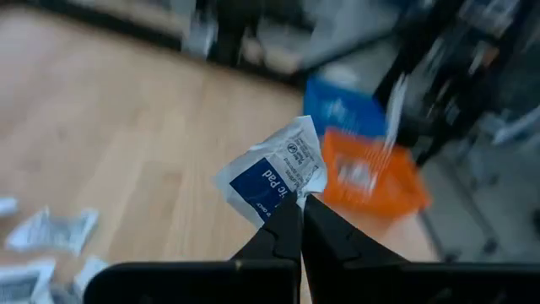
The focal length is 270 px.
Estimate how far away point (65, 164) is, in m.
0.29
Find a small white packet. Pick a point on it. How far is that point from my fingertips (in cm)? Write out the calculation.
Where the fingertips would meet: pixel (297, 202), depth ~ 11.0 cm
Small white packet: pixel (280, 168), depth ~ 12.2 cm
Forward = object depth - fingertip depth = 12.2 - 11.0 = 1.2 cm
Right of the fingertips ~ -0.6 cm
Down from the fingertips ~ -1.3 cm
Total distance = sqrt(forward**2 + right**2 + down**2) = sqrt(1.2**2 + (-0.6)**2 + (-1.3)**2) = 1.9 cm
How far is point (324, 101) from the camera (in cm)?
56.1
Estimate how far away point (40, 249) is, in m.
0.23
